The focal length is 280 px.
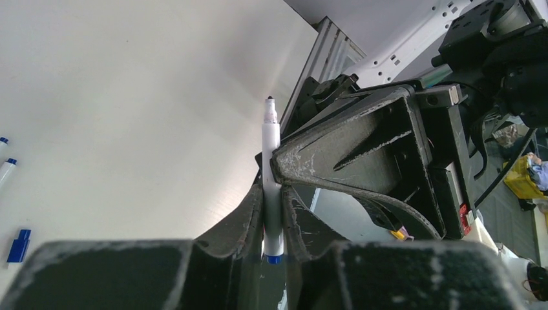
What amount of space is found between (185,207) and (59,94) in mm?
220

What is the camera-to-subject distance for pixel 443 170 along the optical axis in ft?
0.508

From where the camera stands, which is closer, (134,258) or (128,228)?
(134,258)

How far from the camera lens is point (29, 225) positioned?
0.309 meters

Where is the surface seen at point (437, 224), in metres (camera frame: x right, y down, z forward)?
(0.100, 0.042, 0.170)

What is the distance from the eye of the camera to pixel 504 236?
273.0 centimetres

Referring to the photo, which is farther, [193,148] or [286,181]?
[193,148]

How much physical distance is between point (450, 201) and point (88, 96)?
1.406 feet

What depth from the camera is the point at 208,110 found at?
46.5 cm

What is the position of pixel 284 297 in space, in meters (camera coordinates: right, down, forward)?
(0.015, 0.227, 0.443)

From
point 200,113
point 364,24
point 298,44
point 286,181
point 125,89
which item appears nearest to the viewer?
point 286,181

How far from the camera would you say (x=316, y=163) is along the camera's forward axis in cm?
14.3

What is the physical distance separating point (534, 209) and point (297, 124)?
4.066m

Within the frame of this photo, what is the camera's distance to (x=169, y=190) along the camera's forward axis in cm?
39.9

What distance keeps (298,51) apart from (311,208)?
346 mm

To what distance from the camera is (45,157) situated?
332 mm

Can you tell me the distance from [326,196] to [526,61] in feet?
1.338

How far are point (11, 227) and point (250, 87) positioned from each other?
388 millimetres

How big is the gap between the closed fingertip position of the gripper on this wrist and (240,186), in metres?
0.319

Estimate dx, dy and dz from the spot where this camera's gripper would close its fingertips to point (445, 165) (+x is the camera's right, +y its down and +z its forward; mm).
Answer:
(98, -12, 7)

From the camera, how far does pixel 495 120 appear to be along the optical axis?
195 mm

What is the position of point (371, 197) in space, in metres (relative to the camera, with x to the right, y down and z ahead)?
(0.054, 0.023, 0.155)

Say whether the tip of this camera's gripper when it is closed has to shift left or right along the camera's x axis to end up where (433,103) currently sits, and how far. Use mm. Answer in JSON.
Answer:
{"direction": "right", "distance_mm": 86}

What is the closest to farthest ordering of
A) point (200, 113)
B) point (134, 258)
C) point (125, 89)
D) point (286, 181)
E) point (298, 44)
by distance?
point (134, 258) → point (286, 181) → point (125, 89) → point (200, 113) → point (298, 44)

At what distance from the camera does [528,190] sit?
120.99 inches

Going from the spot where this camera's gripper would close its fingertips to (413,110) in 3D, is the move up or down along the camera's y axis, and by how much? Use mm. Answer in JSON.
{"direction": "up", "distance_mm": 43}

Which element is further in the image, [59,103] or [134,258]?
[59,103]
